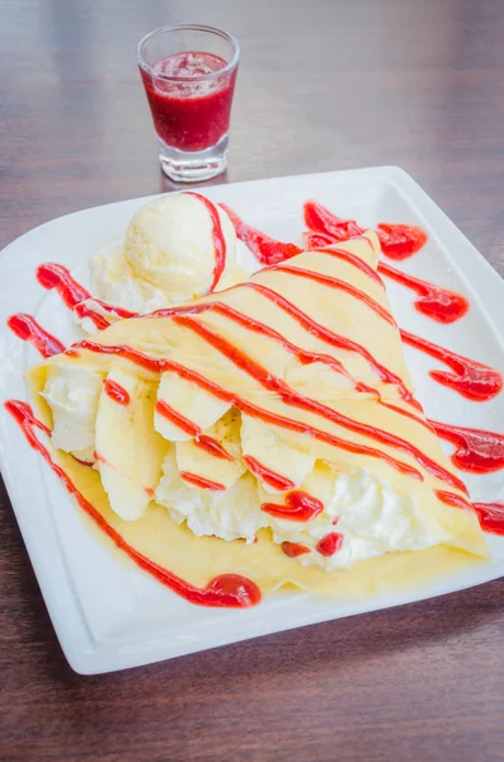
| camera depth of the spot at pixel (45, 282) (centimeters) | 50.0 |
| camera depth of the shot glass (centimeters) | 54.2 |
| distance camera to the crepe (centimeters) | 41.3 |
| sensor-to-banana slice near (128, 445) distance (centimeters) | 42.7 |
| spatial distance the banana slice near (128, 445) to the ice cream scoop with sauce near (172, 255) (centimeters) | 10.0 |
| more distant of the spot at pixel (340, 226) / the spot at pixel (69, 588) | spot at pixel (340, 226) |
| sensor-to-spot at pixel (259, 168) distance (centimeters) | 59.8 |
